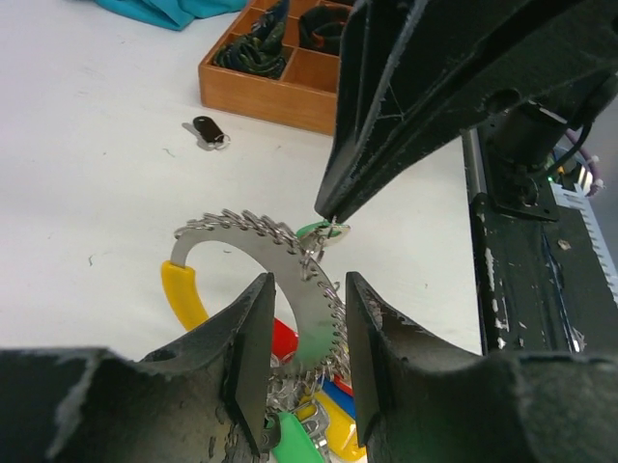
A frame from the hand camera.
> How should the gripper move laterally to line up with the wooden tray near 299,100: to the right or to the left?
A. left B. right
A.
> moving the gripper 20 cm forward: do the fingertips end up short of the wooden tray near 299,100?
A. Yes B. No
A.
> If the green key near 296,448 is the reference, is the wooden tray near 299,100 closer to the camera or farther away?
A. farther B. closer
A.
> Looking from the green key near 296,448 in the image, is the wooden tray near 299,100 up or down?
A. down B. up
B.
